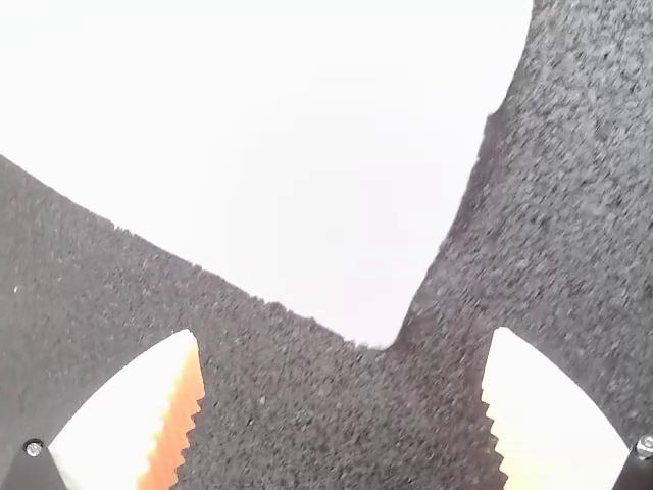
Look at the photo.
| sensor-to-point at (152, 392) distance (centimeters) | 10.8 |
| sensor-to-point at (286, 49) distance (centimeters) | 15.0 |
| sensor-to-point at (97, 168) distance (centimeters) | 19.5 |
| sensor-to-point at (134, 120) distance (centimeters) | 18.3 |
